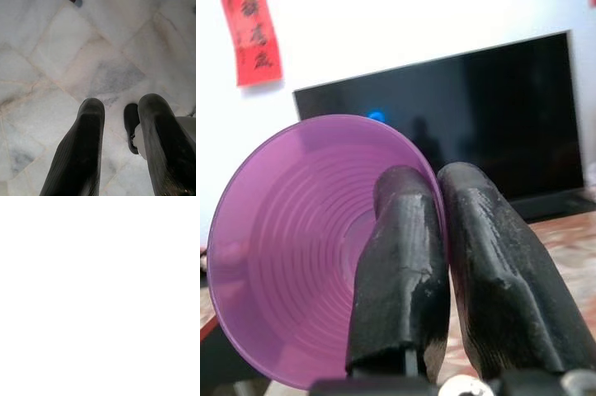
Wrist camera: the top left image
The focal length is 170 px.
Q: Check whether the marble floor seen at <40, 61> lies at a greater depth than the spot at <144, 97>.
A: yes
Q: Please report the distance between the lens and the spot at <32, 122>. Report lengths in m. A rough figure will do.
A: 0.69 metres
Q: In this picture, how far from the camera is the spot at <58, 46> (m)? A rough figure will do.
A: 0.65 metres
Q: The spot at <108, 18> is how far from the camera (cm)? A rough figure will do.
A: 63 centimetres
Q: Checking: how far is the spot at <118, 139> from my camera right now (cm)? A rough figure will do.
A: 66 centimetres
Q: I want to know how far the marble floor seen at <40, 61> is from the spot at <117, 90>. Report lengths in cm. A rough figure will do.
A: 32 centimetres
